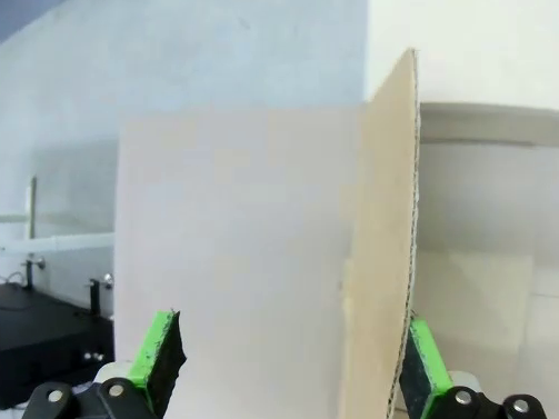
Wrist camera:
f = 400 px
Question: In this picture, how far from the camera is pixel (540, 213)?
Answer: 28.2 centimetres

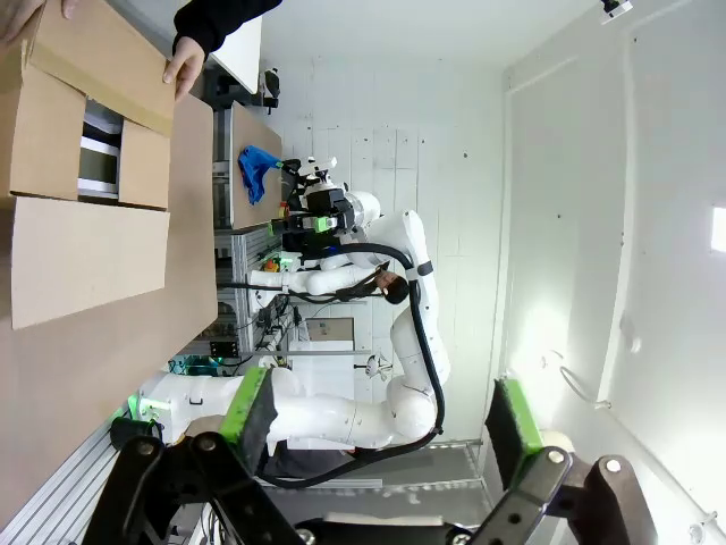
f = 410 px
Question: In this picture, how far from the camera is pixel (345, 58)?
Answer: 300.0 centimetres

